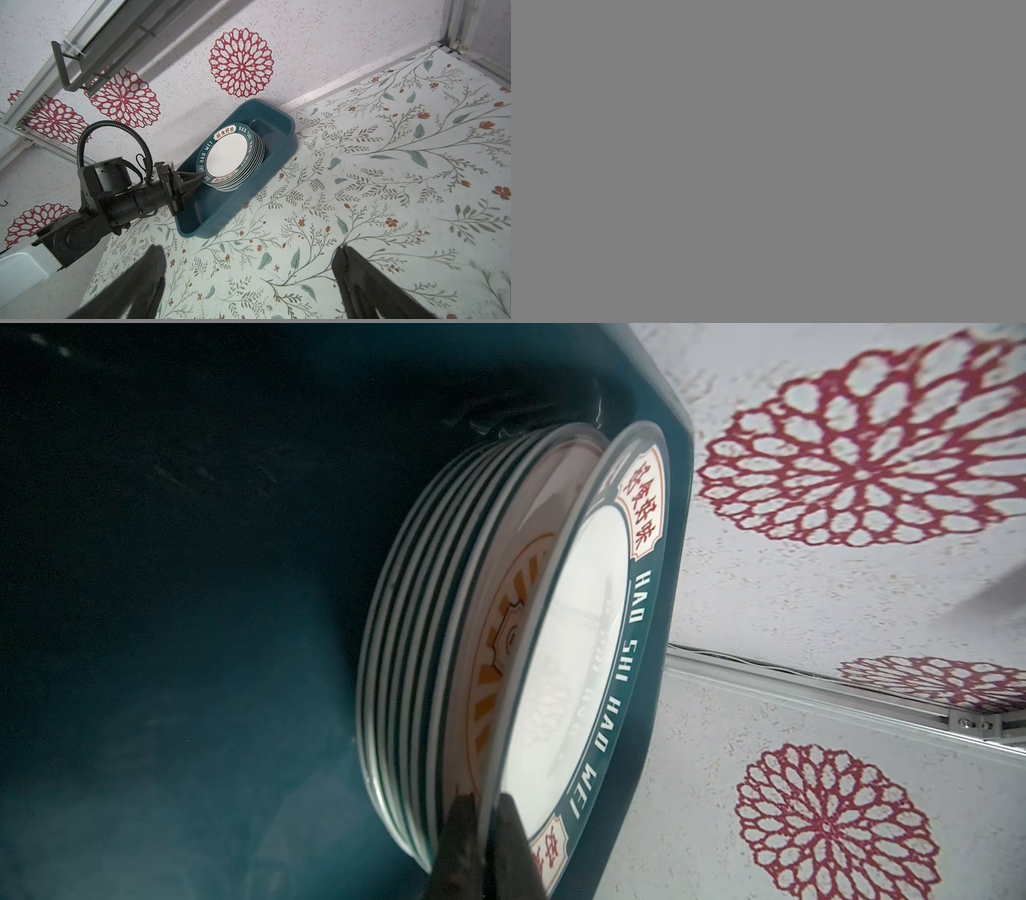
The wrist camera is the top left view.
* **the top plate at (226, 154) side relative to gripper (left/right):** Left
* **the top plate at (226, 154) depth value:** 0.486m
